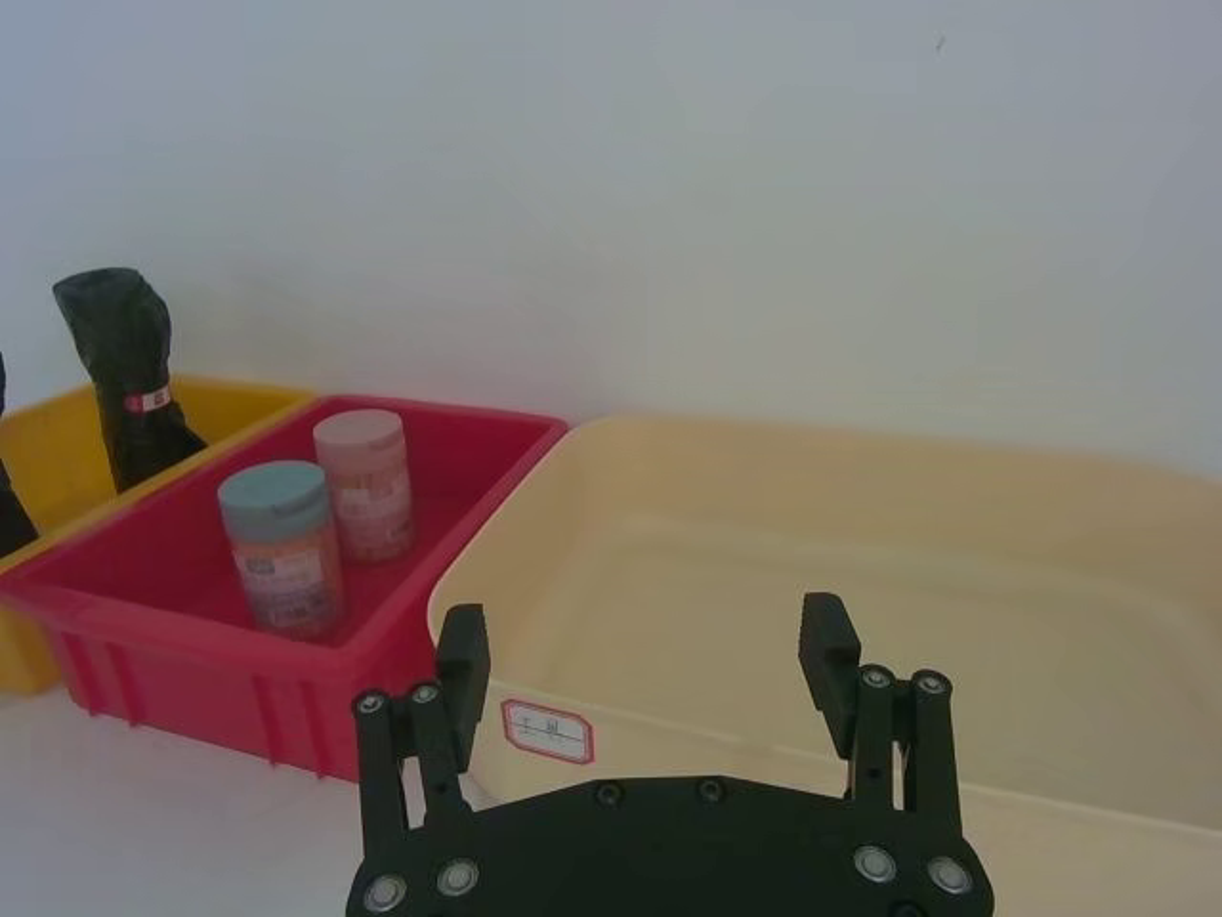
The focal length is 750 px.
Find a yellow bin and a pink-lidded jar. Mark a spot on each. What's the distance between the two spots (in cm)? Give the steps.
Yellow bin: pixel (52, 449), depth: about 50.2 cm
Pink-lidded jar: pixel (358, 444), depth: about 41.3 cm
Gap in the image plane: about 23.9 cm
Depth gap = 50.2 - 41.3 = 8.9 cm
Distance = sqrt(gap in the image plane^2 + depth gap^2) = sqrt(23.9^2 + 8.9^2) = 25.5 cm
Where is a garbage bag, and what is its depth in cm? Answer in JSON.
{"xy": [117, 316], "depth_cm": 42.1}
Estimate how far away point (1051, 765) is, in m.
0.31
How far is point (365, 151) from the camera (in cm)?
44.9
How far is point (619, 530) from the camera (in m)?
0.47
